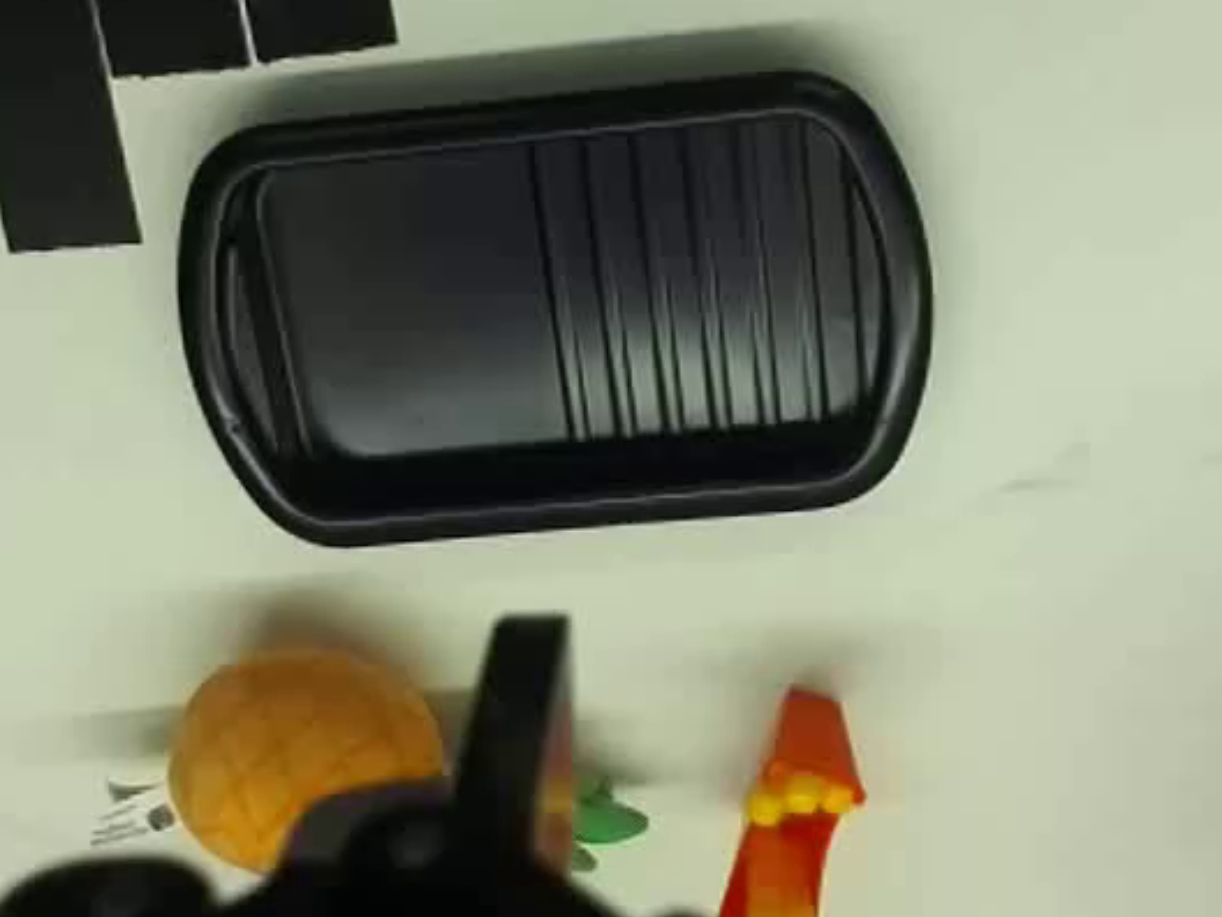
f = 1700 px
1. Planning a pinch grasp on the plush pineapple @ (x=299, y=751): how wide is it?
0.063 meters
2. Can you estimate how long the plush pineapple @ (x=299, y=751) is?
0.096 meters
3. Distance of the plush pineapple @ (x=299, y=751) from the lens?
0.605 meters
